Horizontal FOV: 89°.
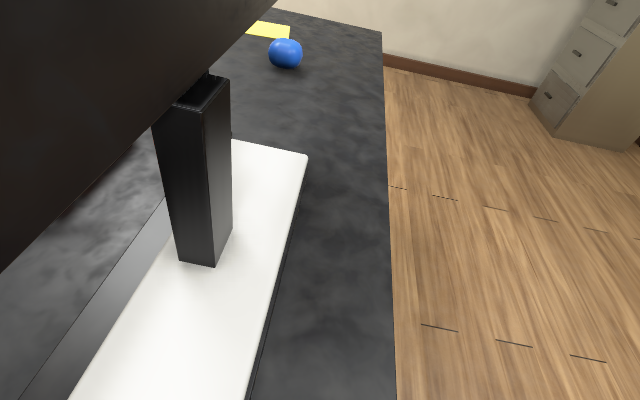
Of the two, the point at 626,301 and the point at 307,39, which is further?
the point at 626,301

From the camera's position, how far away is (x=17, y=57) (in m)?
0.11

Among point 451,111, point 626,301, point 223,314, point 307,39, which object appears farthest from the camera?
point 451,111

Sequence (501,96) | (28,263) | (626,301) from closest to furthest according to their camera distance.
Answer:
(28,263)
(626,301)
(501,96)

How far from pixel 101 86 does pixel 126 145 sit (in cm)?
3.7

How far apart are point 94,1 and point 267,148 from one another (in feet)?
1.25

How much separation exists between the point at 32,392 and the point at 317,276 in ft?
0.85

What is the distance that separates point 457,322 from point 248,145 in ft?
3.54

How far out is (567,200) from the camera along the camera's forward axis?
1923 millimetres

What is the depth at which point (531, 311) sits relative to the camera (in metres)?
1.30

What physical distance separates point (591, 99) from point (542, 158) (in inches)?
22.18

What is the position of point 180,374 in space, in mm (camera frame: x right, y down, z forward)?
(-115, 144, 270)

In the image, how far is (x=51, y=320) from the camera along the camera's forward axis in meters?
0.30

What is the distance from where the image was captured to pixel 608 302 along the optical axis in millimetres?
1408

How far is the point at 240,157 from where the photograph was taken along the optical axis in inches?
19.22

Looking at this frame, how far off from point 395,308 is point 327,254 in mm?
913

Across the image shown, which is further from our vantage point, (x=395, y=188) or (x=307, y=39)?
(x=395, y=188)

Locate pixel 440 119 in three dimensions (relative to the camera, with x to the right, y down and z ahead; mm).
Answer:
(888, -593, 2413)

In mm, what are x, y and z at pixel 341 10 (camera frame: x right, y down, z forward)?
(185, -1627, 2810)

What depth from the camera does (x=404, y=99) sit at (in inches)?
100.80

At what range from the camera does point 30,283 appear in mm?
319

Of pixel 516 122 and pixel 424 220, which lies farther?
pixel 516 122

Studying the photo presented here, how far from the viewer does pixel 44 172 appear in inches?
5.10
